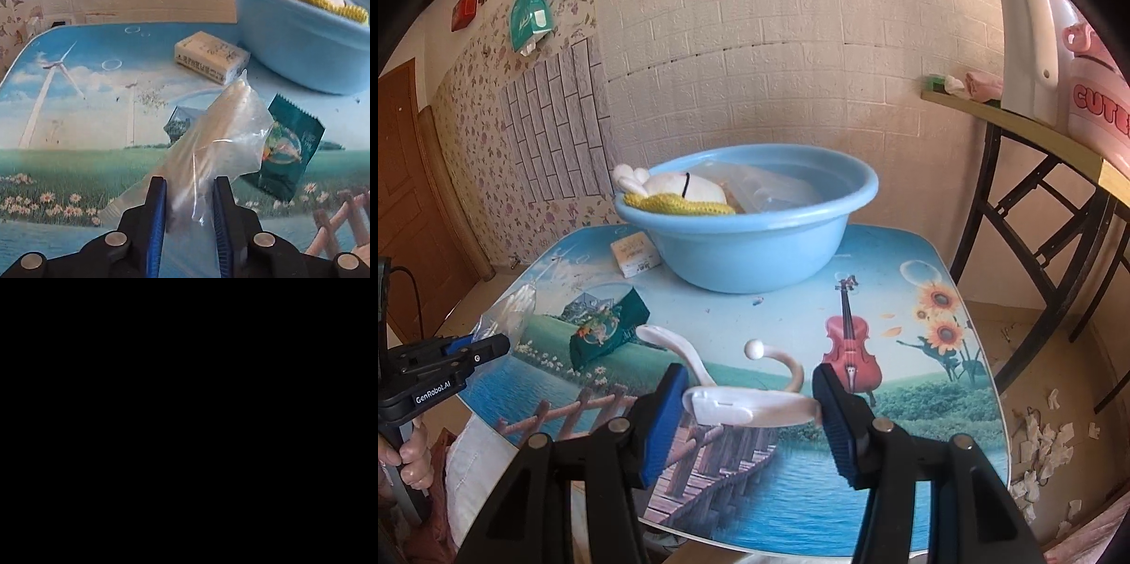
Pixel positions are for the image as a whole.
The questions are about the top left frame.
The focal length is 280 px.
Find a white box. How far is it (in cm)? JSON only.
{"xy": [211, 55], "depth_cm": 26.1}
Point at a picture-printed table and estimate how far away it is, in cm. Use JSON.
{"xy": [13, 219], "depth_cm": 14.7}
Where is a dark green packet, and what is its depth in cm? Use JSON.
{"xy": [290, 148], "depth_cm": 19.6}
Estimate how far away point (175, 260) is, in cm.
12.0
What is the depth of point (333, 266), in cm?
6.2
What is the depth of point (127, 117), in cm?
22.4
